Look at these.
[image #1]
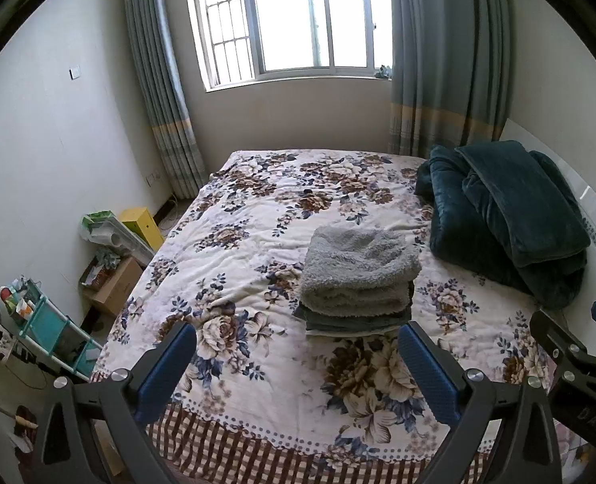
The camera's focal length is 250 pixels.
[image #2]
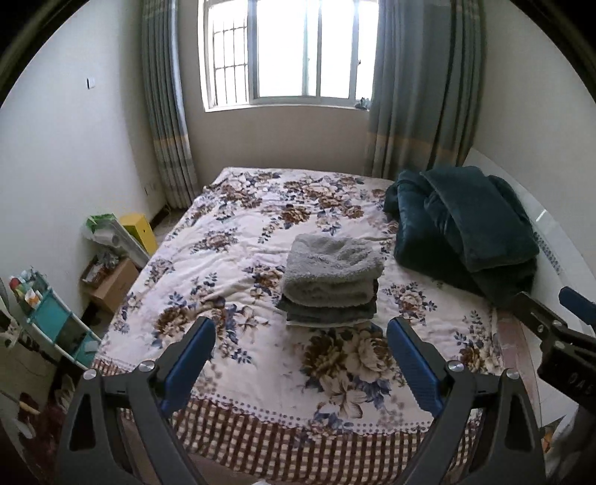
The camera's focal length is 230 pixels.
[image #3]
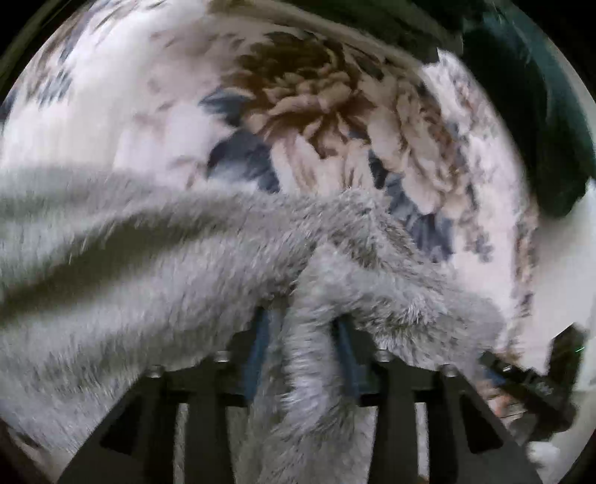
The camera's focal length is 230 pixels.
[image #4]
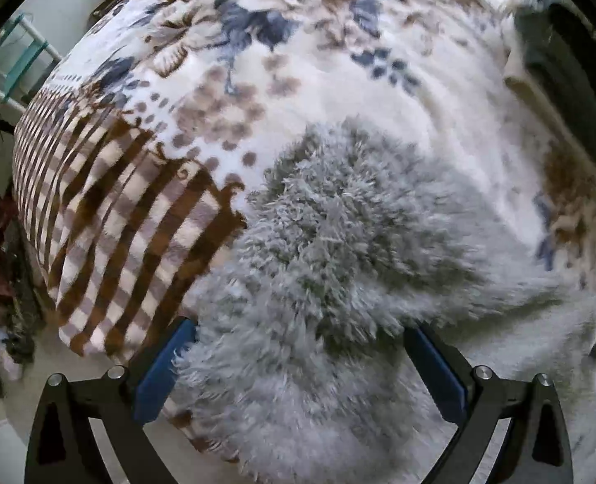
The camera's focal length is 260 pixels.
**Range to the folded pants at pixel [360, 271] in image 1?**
Estimated at 22.3 inches.

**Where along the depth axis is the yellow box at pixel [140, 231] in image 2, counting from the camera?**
Around 59.3 inches.

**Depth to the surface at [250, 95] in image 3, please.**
5.8 inches, roughly.

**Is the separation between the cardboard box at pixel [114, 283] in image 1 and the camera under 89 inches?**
Yes.

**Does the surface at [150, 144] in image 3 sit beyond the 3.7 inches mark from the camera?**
Yes.

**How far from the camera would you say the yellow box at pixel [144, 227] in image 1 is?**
61.8 inches from the camera.

